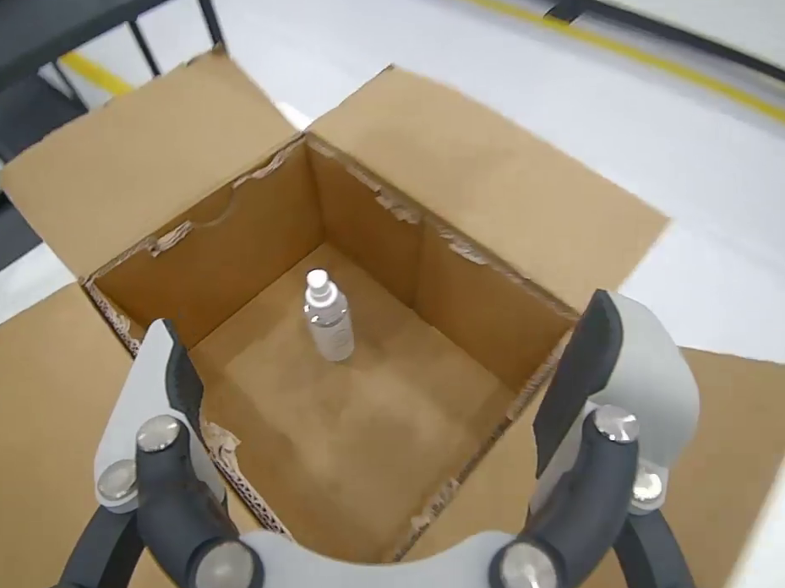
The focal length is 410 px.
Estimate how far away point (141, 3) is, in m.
0.584
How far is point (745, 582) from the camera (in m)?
0.318
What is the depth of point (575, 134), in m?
1.461
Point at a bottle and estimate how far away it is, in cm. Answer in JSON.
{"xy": [327, 313], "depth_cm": 34.2}
